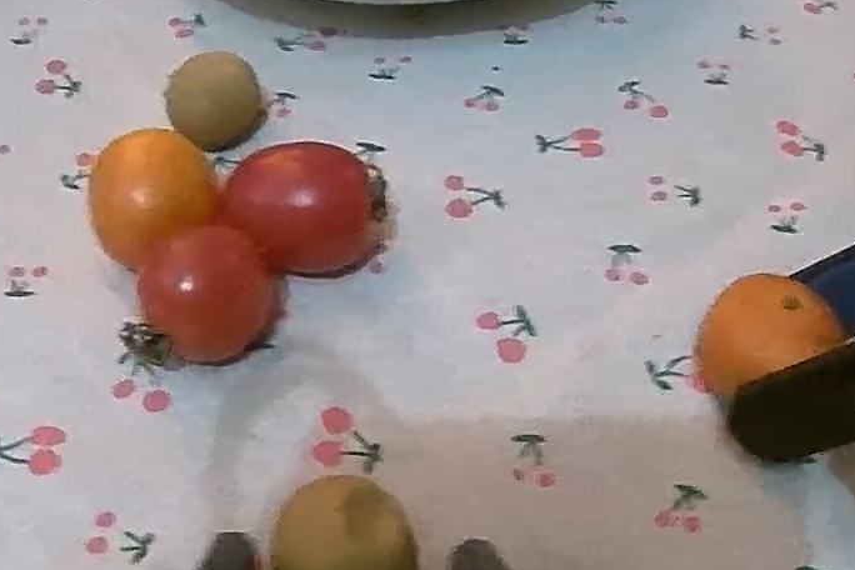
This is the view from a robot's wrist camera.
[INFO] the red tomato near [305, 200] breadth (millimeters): 36
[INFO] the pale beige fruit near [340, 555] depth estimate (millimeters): 144
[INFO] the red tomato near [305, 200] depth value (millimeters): 200
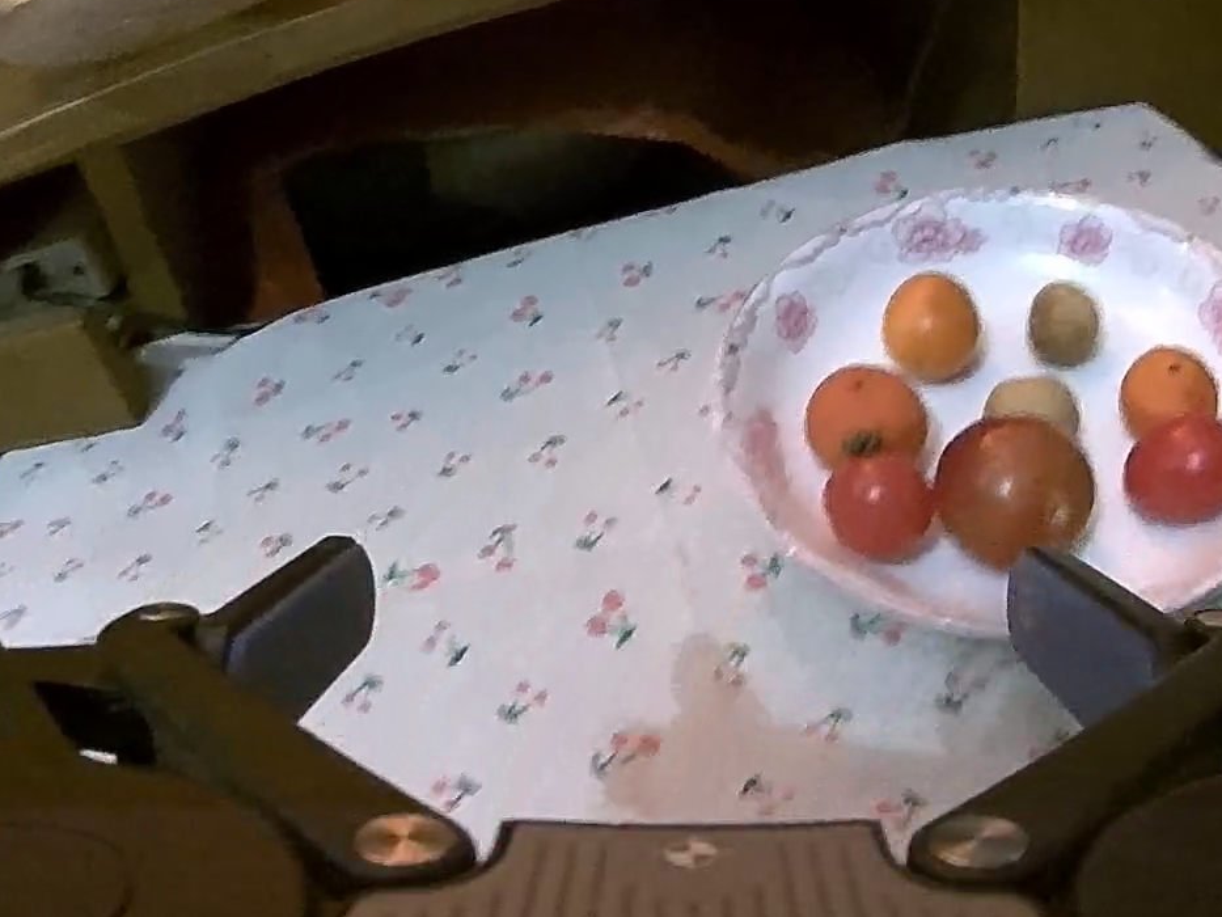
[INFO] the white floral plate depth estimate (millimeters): 304
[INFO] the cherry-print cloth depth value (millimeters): 266
